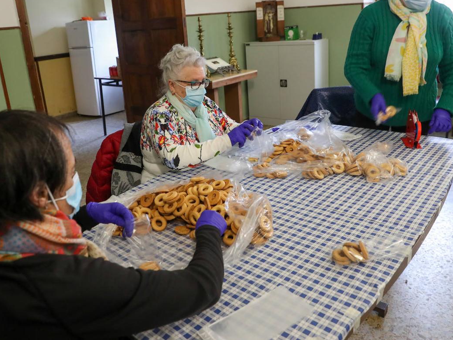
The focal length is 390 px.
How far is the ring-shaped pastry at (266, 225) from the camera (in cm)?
119.7
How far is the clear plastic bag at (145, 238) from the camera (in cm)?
116.7
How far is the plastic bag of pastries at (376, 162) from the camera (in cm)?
158.7
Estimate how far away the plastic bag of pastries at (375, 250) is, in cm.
106.9
